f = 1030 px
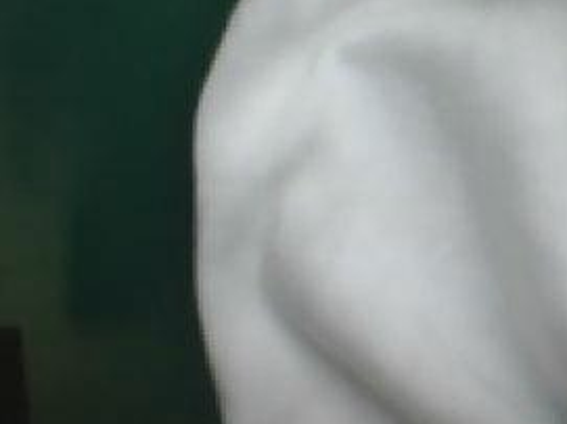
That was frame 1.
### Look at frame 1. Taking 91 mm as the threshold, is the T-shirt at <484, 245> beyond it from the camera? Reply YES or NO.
YES

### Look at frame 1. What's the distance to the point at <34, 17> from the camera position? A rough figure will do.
131 mm

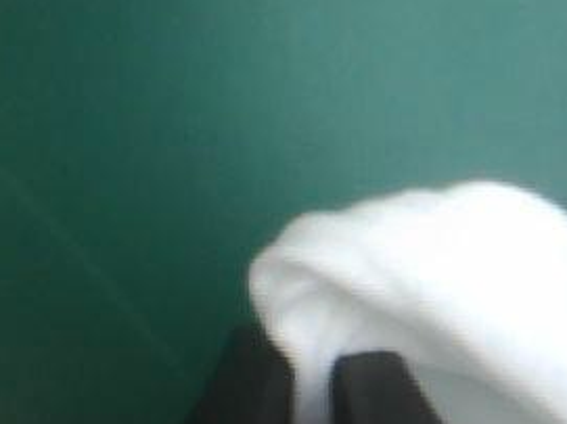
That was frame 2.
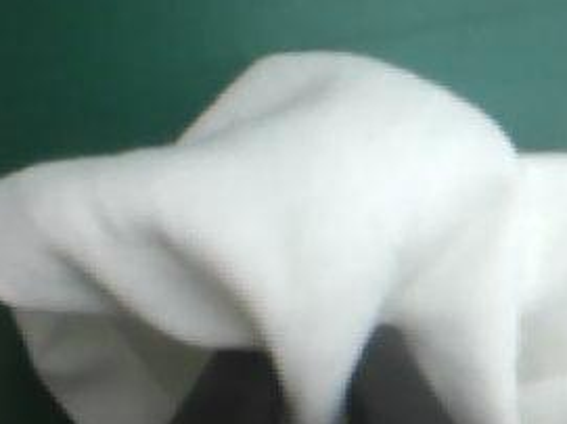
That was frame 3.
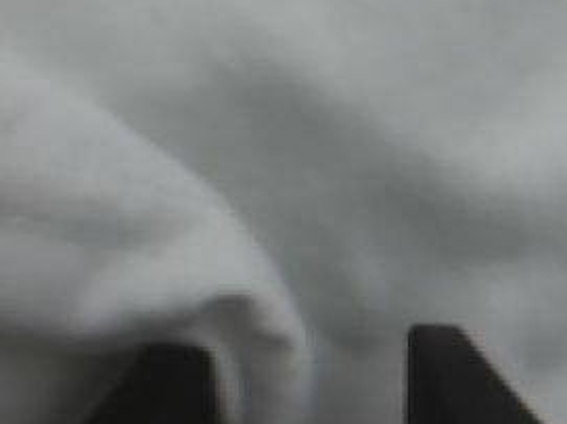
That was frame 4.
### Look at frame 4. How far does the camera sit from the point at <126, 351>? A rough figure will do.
113 mm

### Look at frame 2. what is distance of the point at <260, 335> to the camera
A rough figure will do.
115 mm

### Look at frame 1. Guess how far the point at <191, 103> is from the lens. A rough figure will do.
134 mm

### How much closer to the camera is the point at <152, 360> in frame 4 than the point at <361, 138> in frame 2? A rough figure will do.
75 mm

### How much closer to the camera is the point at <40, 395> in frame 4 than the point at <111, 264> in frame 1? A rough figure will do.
32 mm

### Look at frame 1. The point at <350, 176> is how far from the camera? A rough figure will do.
125 mm

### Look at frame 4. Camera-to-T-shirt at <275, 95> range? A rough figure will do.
119 mm

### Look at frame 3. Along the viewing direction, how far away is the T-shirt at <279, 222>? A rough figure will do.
108 mm

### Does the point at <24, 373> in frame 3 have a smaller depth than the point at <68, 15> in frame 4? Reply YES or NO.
NO

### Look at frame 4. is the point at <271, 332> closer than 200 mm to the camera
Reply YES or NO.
YES

